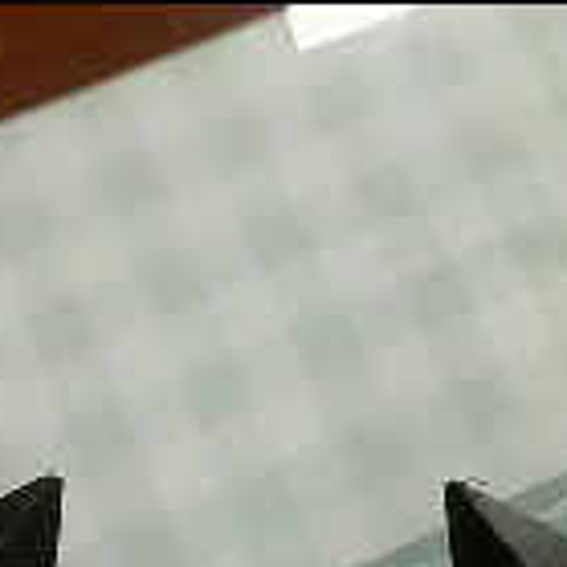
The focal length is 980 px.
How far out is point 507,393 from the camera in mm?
628

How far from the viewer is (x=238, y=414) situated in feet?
2.032

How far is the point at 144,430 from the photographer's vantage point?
24.18 inches

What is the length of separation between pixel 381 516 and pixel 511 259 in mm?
194

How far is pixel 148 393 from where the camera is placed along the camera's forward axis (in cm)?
62.2

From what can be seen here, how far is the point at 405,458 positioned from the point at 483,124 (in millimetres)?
242

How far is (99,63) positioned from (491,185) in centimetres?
28.8

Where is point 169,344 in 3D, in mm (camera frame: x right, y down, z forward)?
(-74, 40, 634)

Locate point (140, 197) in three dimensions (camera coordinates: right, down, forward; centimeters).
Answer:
(-9.7, -5.8, 67.0)

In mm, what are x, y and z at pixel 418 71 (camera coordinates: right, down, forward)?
(94, -149, 704)

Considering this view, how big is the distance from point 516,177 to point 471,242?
0.058m

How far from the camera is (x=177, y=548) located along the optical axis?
0.589 metres

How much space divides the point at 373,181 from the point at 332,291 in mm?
84

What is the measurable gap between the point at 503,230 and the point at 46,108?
32.6cm

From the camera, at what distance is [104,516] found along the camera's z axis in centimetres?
59.5

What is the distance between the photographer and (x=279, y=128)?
68.8cm

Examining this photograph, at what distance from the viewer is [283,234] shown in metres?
0.661

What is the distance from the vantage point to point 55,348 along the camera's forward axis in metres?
0.632
